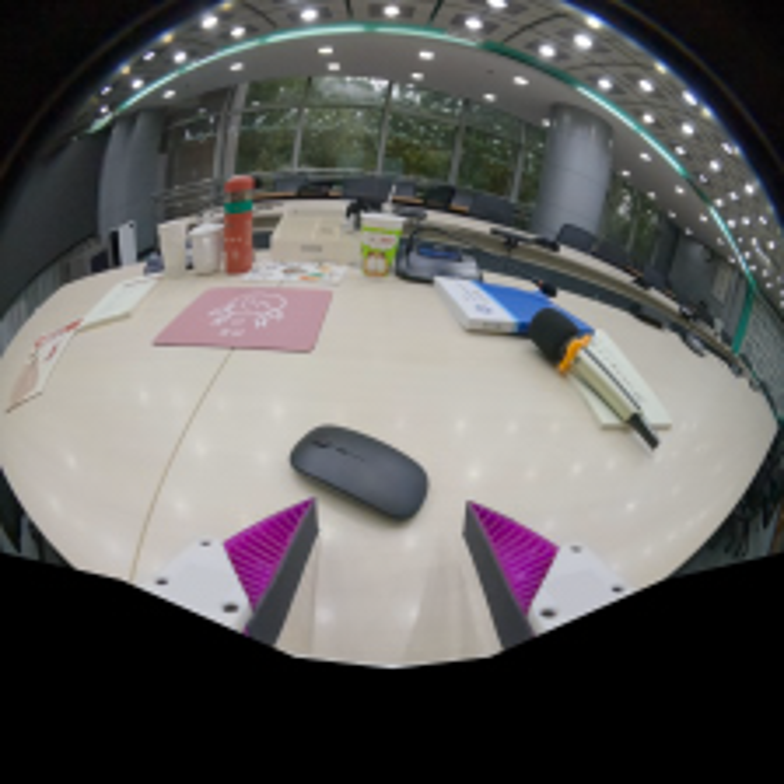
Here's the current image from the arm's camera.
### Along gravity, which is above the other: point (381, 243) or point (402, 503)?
point (381, 243)

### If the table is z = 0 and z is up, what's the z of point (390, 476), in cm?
2 centimetres

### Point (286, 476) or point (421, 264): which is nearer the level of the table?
point (286, 476)

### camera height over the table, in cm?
21 centimetres

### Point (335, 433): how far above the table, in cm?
2 centimetres

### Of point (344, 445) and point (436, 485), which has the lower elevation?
point (436, 485)

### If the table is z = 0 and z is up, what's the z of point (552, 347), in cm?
3 centimetres

